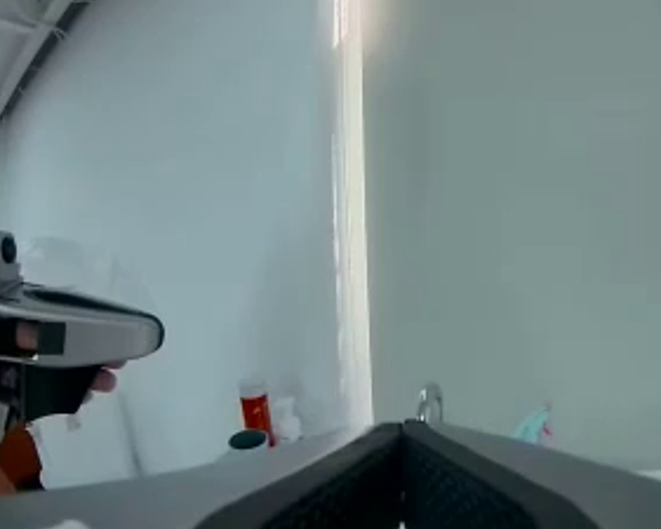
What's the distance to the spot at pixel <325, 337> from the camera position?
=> 74.7 cm
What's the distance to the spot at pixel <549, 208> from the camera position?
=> 60.9 cm
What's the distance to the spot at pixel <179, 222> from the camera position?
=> 97.7 cm
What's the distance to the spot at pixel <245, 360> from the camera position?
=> 87.5 cm
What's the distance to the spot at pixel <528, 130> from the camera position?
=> 61.5 cm
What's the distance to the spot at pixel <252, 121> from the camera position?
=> 81.2 cm
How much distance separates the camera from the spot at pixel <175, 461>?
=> 112.9 cm
